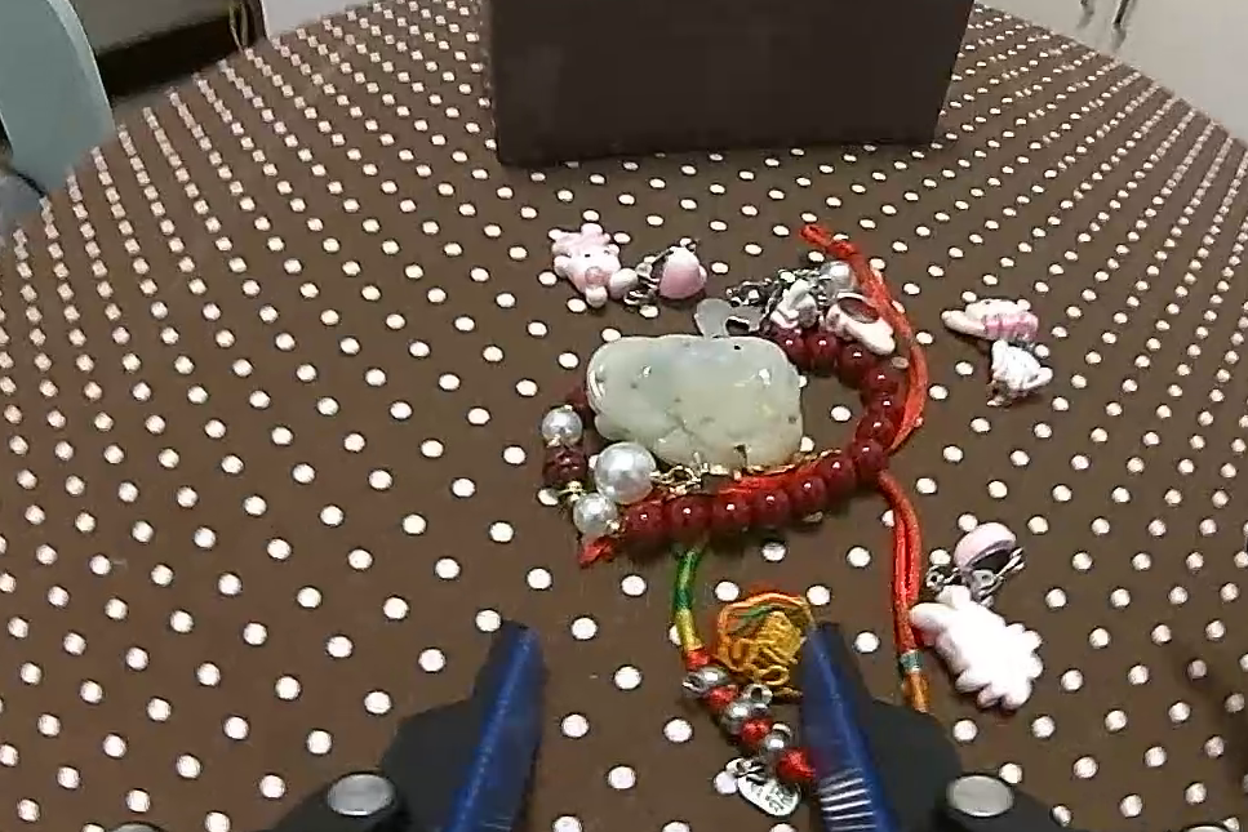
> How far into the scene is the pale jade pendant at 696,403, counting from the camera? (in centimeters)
14.6
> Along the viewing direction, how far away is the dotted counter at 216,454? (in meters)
0.142
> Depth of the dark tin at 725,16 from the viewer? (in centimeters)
18.5
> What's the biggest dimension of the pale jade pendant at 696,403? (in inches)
1.6
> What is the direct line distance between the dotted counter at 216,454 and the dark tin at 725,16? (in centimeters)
16.1
